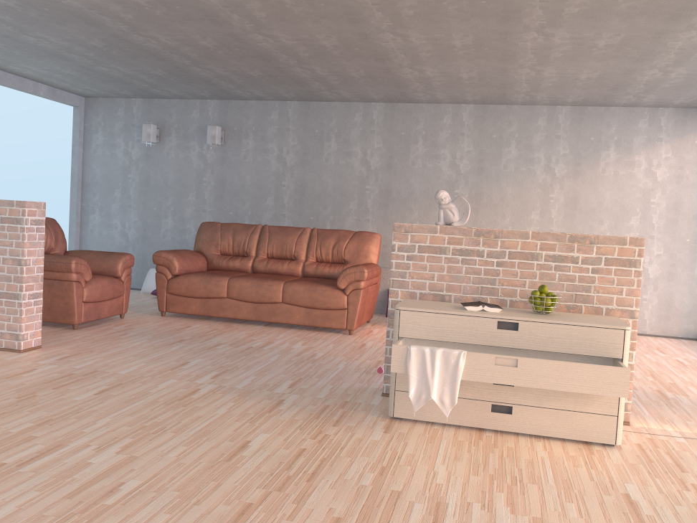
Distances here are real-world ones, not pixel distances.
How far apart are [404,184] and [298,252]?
1.62 m

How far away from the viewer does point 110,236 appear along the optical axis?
8373mm

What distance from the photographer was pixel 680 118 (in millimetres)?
6746

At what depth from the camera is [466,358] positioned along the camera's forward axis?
310cm

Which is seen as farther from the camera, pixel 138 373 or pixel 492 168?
pixel 492 168

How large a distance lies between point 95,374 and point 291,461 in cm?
183

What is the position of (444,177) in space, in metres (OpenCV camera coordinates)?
(1.11, -0.97, 7.35)

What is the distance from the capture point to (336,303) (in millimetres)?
5881

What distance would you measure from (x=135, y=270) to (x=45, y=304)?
294 centimetres

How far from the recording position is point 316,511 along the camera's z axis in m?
2.30

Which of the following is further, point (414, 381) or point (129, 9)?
point (129, 9)

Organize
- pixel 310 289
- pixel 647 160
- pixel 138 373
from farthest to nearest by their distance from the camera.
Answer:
pixel 647 160
pixel 310 289
pixel 138 373

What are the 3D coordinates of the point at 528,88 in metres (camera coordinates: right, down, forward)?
(1.79, -1.71, 6.27)

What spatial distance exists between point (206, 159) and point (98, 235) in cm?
182

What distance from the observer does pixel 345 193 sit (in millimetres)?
7620

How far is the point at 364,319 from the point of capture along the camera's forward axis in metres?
6.26

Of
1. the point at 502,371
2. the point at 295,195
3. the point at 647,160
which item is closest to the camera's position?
the point at 502,371

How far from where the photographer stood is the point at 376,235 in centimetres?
665

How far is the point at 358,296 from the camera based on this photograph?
5.85 metres

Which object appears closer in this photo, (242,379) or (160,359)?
(242,379)

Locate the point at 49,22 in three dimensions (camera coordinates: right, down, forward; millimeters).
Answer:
(-2356, -1880, 5011)

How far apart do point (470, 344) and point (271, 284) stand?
121 inches

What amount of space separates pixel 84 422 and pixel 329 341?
2697mm
